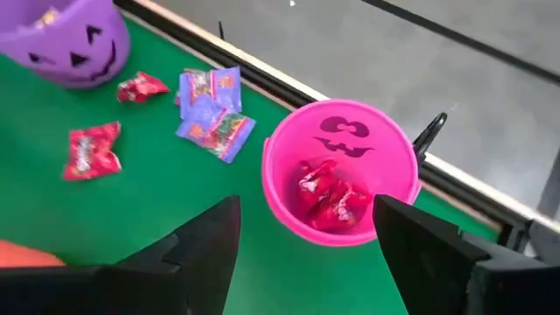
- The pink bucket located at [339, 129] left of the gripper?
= nope
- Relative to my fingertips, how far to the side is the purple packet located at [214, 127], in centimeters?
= left 11.4
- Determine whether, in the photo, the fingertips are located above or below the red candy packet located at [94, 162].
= below
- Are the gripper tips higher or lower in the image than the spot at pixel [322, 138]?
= lower
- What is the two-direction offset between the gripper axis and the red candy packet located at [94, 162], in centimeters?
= left 28.1; down 9.0
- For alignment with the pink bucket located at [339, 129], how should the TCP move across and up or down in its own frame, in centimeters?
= right 5.4; down 3.3
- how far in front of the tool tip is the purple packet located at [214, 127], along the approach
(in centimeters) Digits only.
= 31.2
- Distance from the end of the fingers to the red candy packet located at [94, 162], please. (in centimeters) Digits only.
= 40.4
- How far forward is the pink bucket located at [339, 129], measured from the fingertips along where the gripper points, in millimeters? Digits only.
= 239
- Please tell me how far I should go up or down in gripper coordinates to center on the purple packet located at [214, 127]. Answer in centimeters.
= down 4.9
